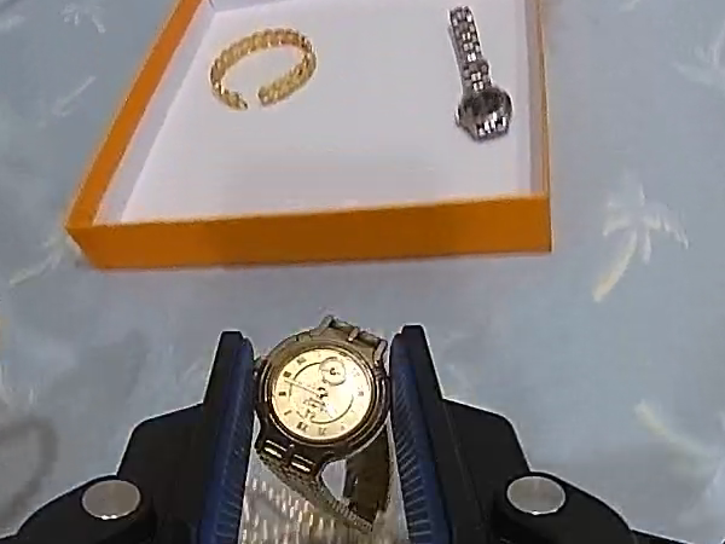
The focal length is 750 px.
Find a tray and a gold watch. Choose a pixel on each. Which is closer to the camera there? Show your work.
Tray: pixel (320, 237), depth ≈ 28.8 cm
Gold watch: pixel (323, 400), depth ≈ 11.9 cm
Comparison: 11.9 < 28.8
Answer: gold watch
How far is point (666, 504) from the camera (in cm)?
19.0
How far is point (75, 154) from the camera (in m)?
0.408
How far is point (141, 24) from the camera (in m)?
0.476
